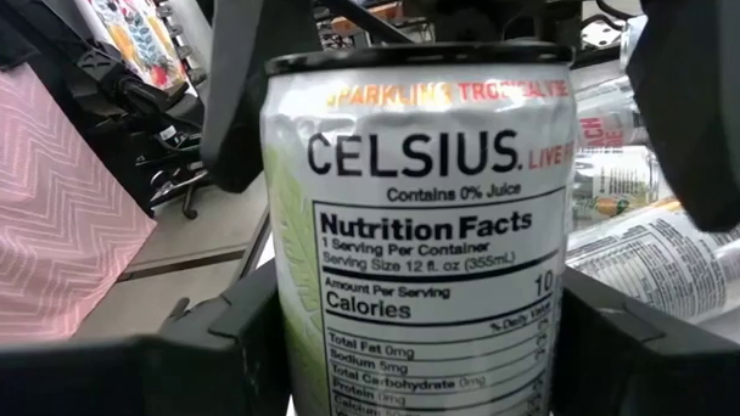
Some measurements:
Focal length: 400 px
dist the can at 419,231 to point 71,375? Measure in metres. 0.042 m
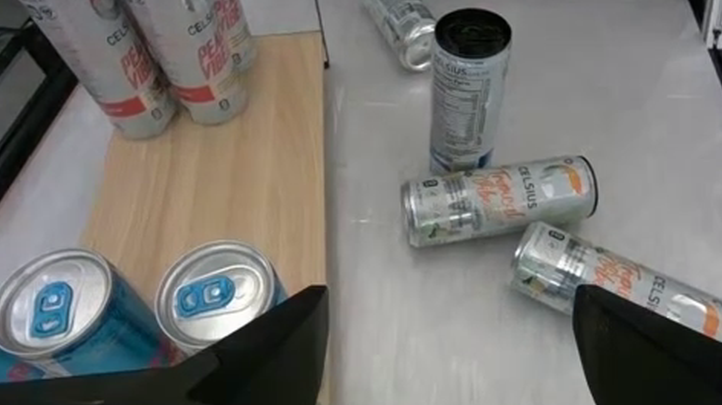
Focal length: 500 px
dist the blue-topped cans at 78,306 to point 32,190? Measure in metres. 0.341 m
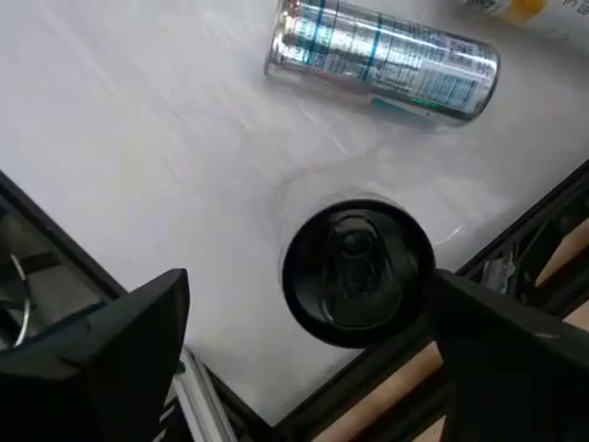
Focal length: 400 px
dist the silver can at 381,62 to point 192,322? Measure in metres. 0.222 m
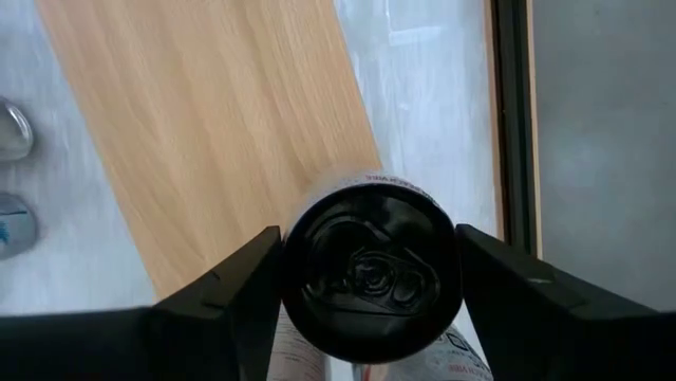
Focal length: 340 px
dist the shelf at 211,126 to point 354,109? Measure in metres. 0.105 m
